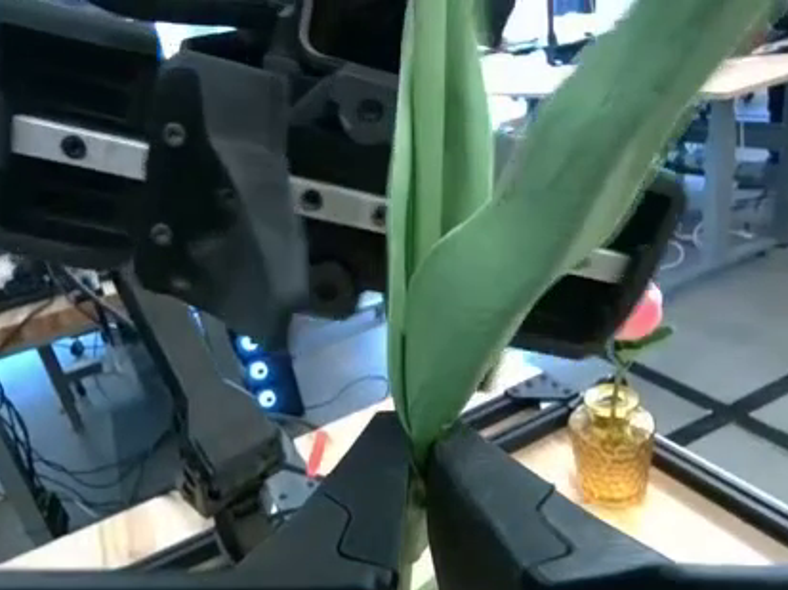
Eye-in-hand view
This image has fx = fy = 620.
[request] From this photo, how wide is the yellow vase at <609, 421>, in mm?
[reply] 66 mm
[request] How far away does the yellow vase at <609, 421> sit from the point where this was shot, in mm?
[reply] 535 mm
